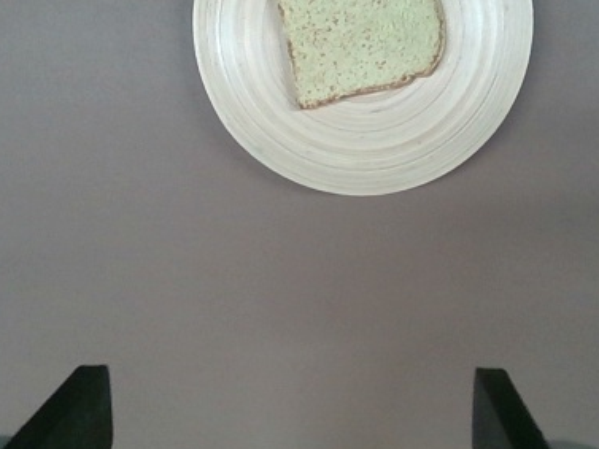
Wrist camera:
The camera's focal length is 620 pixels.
[INFO] the spot at (x=64, y=115) depth (cm): 61.9
[INFO] the spot at (x=64, y=115) / the spot at (x=159, y=113) distance (cm): 9.7
[INFO] sensor-to-spot at (x=137, y=59) distance (cm): 59.9
[INFO] spatial distance the spot at (x=137, y=59) to the spot at (x=223, y=35) (cm): 9.8
